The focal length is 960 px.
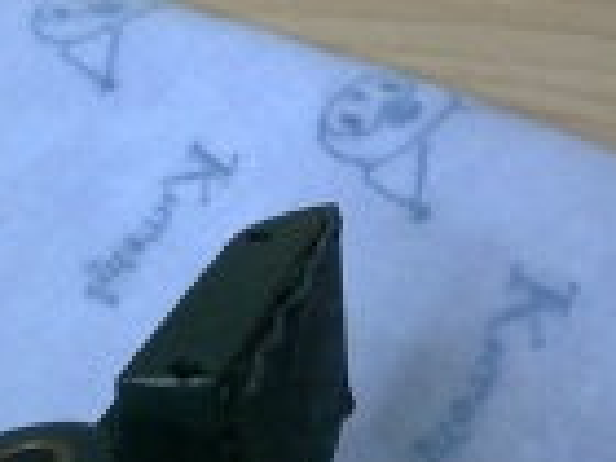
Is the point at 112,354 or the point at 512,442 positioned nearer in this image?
the point at 512,442

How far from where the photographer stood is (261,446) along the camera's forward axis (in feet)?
0.239

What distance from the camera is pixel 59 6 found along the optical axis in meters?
0.167

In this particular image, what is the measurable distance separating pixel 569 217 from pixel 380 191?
2.6 cm

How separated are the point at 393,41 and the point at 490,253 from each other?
7.3 centimetres

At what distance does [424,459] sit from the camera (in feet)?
0.332

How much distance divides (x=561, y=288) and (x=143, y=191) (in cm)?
6.4

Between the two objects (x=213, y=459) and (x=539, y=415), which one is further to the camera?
(x=539, y=415)

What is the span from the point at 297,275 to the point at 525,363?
3.1cm

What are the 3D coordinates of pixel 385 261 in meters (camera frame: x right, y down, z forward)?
(0.010, 0.004, 0.118)

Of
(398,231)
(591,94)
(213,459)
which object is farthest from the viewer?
(591,94)

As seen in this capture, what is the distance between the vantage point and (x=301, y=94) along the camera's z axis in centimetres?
13.9

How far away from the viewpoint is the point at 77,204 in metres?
0.144

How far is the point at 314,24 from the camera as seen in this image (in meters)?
0.183

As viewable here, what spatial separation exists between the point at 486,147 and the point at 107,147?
57 millimetres

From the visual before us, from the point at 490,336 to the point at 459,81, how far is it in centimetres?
7.1

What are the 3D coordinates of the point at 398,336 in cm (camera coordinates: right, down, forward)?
(1.1, 1.2, 11.2)

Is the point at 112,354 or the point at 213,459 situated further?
the point at 112,354

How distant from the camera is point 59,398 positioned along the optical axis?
12.8cm

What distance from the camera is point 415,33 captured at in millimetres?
173

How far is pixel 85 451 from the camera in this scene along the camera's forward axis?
0.070 metres

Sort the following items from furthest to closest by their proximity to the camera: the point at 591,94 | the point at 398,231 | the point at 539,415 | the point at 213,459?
the point at 591,94 → the point at 398,231 → the point at 539,415 → the point at 213,459

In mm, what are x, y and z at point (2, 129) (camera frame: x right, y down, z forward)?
(-44, -15, 156)
